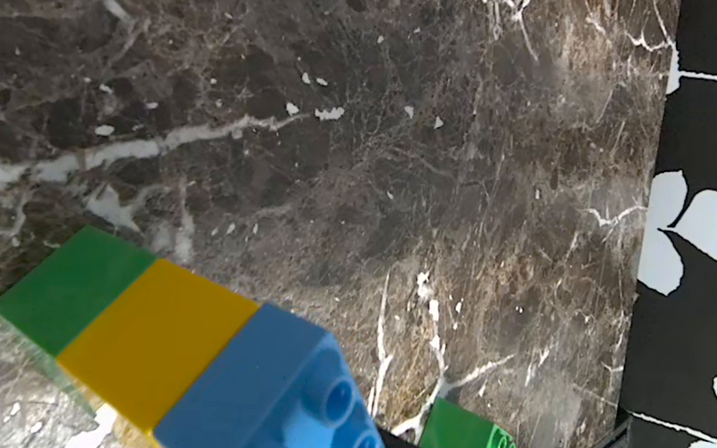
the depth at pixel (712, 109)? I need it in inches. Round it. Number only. 27
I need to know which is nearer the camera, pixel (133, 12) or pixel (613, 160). pixel (133, 12)
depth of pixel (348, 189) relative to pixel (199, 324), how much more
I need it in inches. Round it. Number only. 6
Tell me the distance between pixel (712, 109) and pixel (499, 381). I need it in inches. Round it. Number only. 19
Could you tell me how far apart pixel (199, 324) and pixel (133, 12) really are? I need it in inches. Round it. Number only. 4
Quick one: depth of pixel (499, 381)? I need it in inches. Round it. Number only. 17
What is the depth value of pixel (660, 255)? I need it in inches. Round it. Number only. 29
